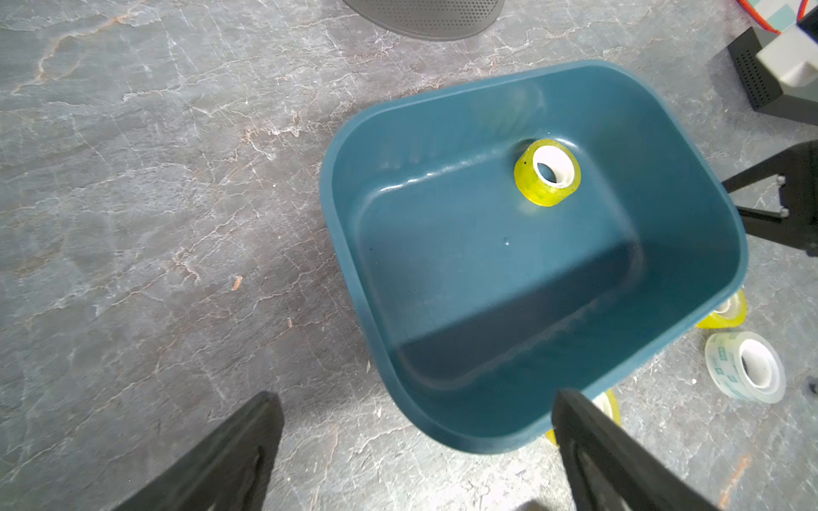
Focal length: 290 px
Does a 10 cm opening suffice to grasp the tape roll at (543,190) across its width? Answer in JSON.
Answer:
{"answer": true}
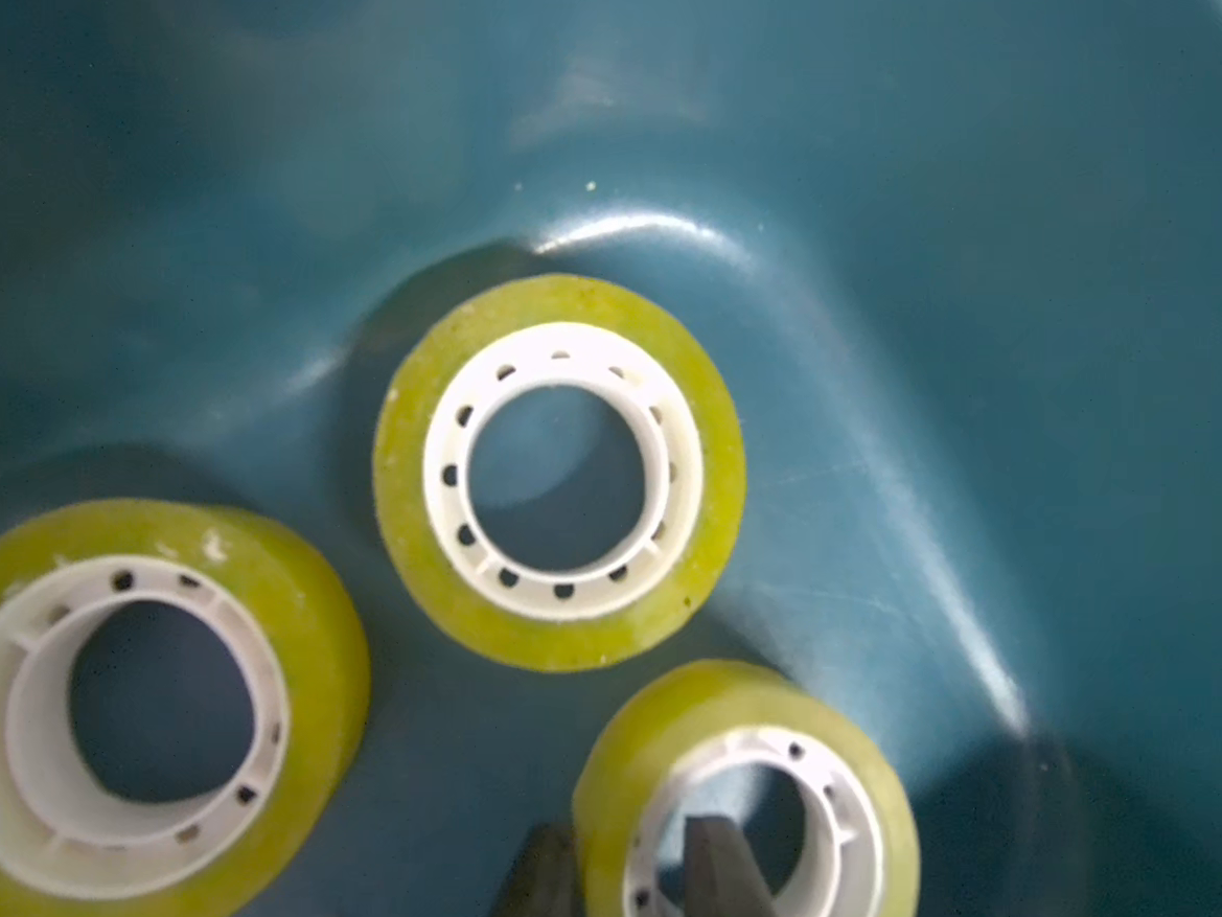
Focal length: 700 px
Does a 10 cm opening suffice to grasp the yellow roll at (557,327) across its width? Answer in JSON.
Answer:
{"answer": true}
